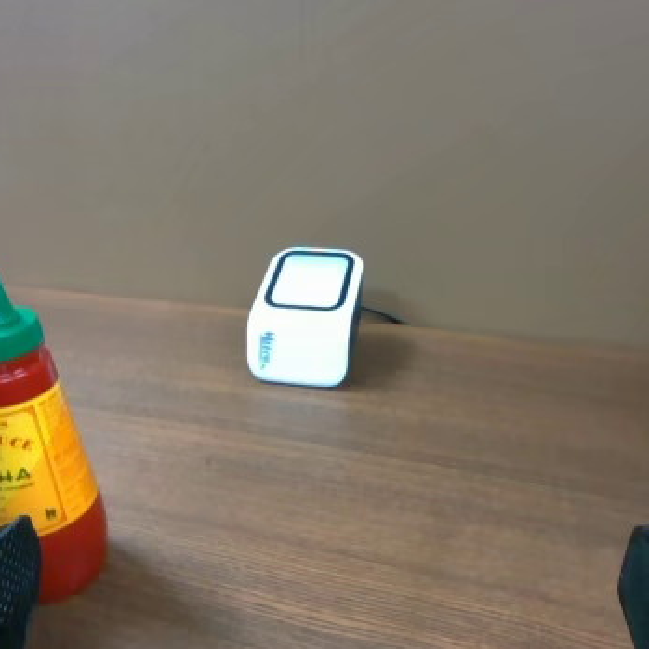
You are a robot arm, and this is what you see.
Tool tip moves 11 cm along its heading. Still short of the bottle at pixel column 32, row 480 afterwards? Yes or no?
Yes
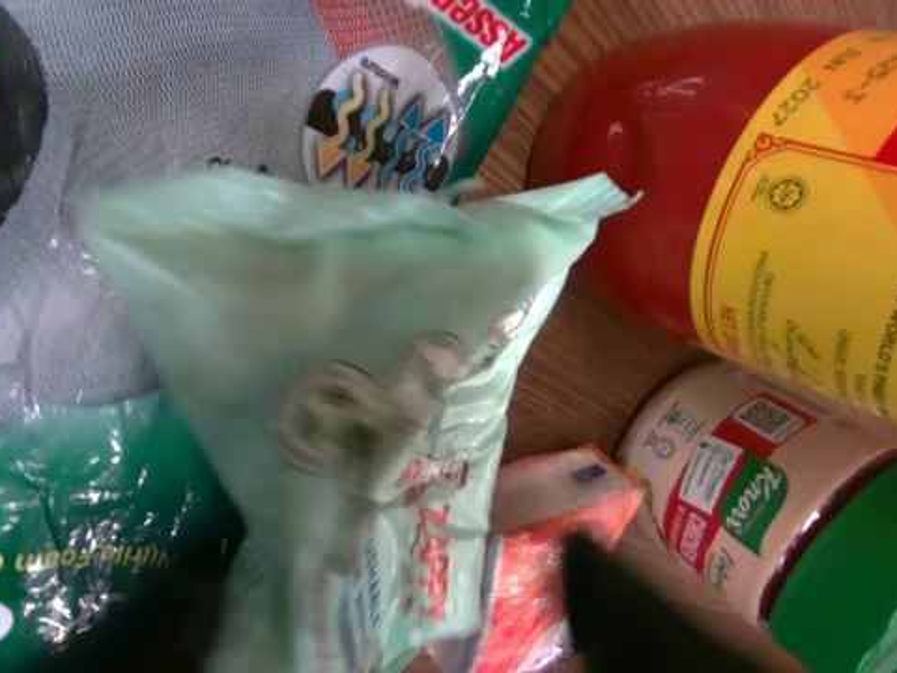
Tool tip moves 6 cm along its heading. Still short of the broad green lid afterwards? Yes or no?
No
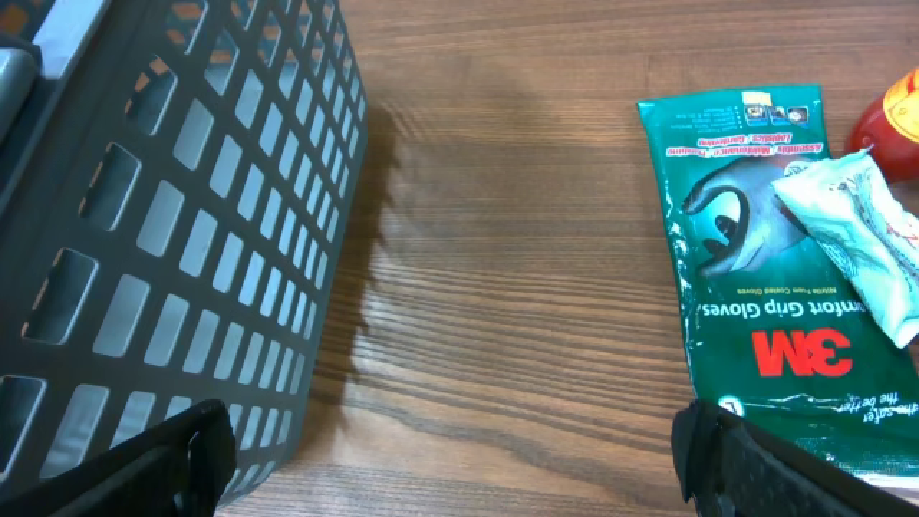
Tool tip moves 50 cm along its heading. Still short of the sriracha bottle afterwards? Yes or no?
No
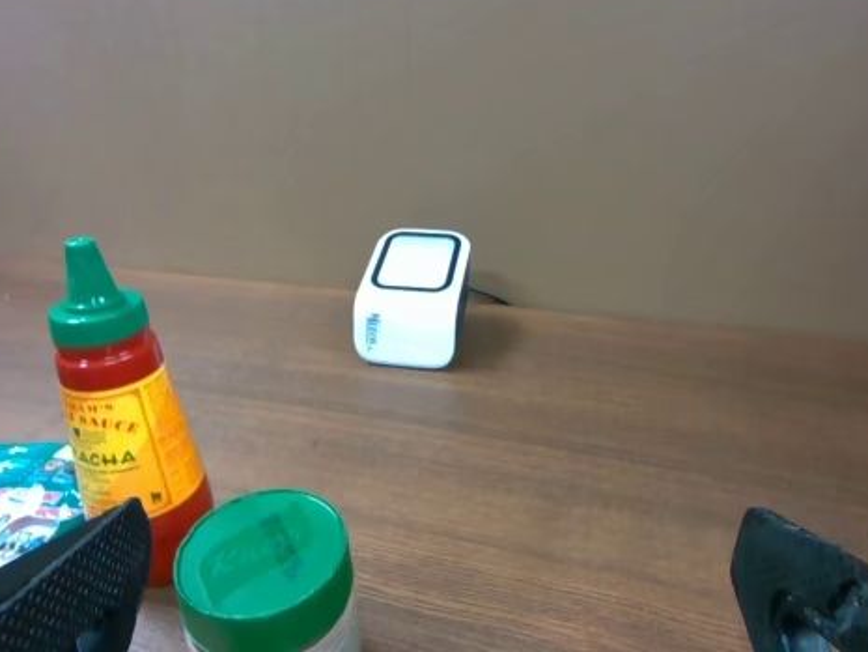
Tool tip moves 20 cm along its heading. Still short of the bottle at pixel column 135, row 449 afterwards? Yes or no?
No
